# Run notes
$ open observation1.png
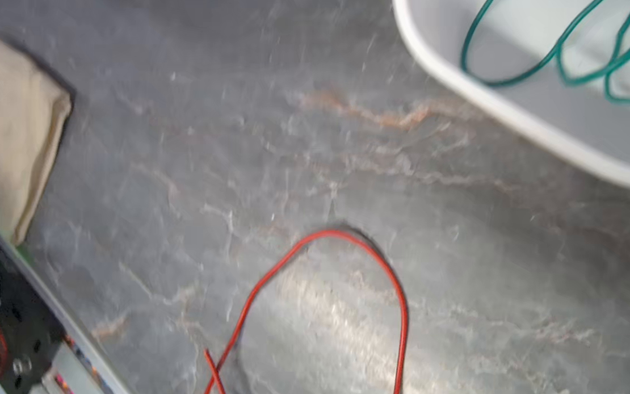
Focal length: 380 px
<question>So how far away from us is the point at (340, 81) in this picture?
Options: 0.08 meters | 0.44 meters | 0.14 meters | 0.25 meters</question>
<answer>0.25 meters</answer>
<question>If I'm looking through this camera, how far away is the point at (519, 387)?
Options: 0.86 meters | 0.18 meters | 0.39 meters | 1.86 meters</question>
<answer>0.18 meters</answer>
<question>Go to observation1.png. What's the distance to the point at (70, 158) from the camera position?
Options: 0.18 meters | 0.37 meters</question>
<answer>0.37 meters</answer>
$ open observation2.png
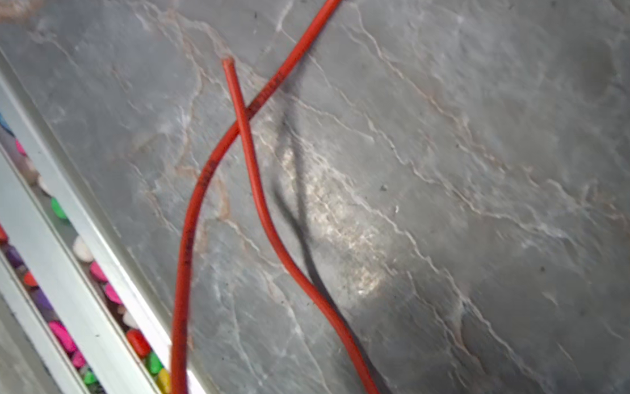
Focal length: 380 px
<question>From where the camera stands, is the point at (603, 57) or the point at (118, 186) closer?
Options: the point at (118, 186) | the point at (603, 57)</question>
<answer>the point at (603, 57)</answer>
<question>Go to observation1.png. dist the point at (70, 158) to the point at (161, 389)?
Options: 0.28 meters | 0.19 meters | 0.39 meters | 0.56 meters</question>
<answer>0.19 meters</answer>
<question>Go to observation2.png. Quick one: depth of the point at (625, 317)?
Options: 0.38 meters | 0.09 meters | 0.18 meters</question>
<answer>0.09 meters</answer>
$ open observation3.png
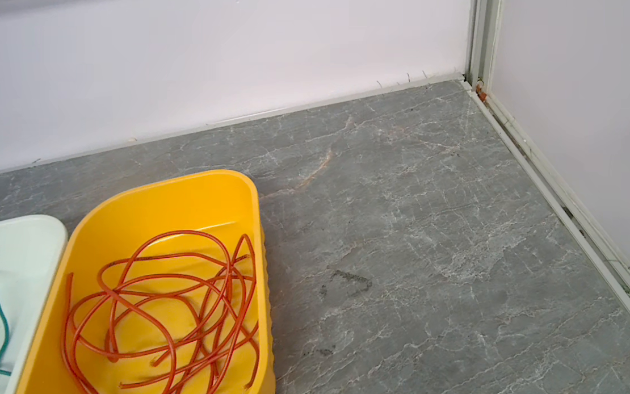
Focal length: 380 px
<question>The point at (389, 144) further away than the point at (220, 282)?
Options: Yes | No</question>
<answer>Yes</answer>
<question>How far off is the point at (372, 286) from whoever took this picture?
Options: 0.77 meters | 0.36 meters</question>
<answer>0.36 meters</answer>
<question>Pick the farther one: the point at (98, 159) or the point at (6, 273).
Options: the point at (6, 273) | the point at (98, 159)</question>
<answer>the point at (98, 159)</answer>
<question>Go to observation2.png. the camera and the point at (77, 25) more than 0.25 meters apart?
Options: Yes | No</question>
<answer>No</answer>
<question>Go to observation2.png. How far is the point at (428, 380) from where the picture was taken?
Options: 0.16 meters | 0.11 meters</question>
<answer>0.11 meters</answer>
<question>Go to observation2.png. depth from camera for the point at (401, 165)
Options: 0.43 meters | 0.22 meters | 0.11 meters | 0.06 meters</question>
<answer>0.11 meters</answer>
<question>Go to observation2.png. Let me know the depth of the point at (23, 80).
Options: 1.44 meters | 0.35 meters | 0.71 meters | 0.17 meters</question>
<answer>0.17 meters</answer>
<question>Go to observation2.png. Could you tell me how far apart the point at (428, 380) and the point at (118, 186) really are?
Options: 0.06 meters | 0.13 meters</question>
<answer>0.13 meters</answer>
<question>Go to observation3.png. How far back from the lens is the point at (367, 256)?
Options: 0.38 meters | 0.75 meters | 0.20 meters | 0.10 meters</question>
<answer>0.38 meters</answer>
